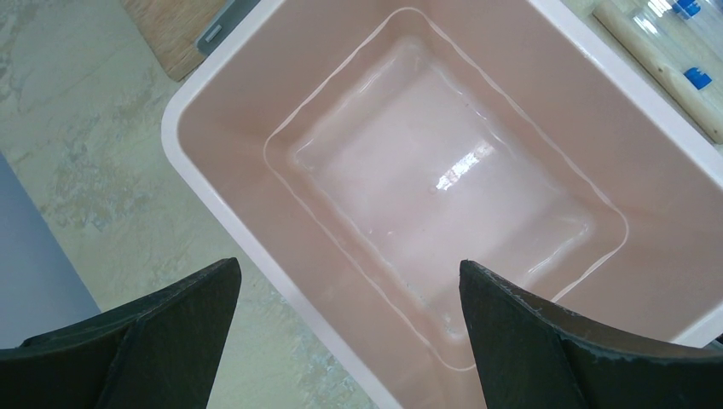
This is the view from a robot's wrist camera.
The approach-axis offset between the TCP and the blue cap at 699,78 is 194 mm.
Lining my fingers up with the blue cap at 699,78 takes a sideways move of 278 mm right.
